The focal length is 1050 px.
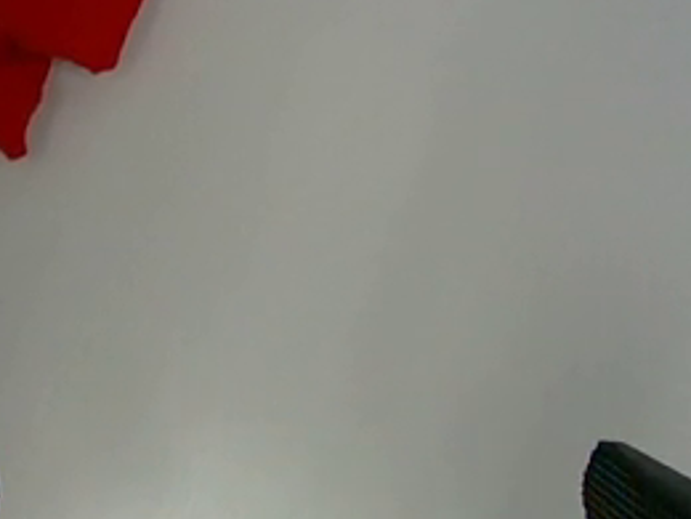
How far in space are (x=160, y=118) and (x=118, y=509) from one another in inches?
7.53

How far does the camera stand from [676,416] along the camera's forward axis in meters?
0.56

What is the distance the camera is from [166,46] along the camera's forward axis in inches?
20.70

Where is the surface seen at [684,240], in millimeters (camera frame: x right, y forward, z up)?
(185, 580, 9)

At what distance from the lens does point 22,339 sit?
0.49m

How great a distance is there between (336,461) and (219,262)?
0.11 metres

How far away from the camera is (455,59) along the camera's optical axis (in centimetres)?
56.4

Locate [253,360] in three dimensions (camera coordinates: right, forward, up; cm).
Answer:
(-4.5, 51.1, -5.0)

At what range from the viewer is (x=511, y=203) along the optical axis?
55.8cm

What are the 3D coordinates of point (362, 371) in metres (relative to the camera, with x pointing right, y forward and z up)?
(0.008, 0.524, -0.057)

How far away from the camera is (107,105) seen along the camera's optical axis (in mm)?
514

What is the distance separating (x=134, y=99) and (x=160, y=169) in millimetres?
37

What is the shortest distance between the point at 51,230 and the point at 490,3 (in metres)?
0.26

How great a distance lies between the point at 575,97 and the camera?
578 millimetres

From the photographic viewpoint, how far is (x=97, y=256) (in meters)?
0.50

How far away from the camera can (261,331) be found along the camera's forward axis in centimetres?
51.5

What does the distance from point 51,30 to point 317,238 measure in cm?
16.0
